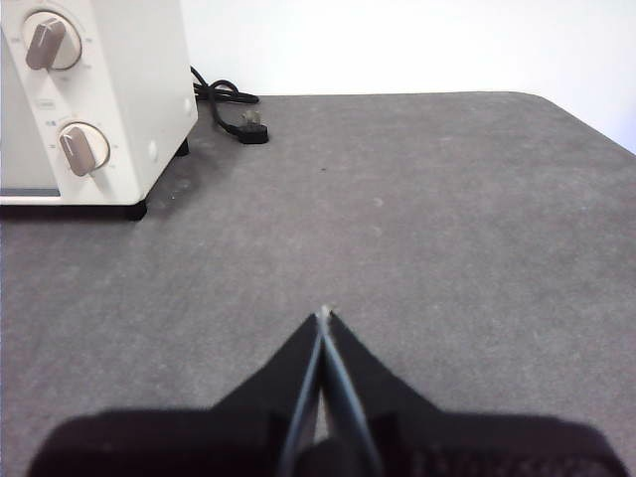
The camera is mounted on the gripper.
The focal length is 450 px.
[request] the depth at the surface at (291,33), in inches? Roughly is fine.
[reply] Depth: 27 in.
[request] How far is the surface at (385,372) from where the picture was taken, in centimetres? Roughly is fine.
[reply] Looks like 9 cm.
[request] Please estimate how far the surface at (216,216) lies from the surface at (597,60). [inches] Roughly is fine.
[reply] Estimated: 27 in.
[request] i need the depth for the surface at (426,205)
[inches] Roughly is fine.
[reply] I'd estimate 17 in.
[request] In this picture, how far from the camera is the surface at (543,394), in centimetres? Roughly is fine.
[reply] That's 25 cm.
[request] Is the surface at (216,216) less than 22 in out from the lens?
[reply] Yep.
